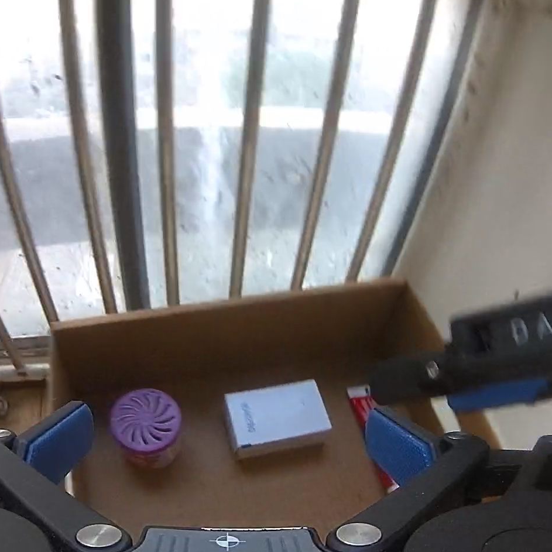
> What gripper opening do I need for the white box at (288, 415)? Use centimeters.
Around 6.0 centimeters.
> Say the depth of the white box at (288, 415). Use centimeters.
Around 39.9 centimeters.
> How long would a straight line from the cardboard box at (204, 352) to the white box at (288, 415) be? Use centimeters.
Around 10.7 centimeters.
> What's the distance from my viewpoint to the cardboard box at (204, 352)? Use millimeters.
Around 441 millimeters.
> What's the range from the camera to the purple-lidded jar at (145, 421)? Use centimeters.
Around 36.8 centimeters.
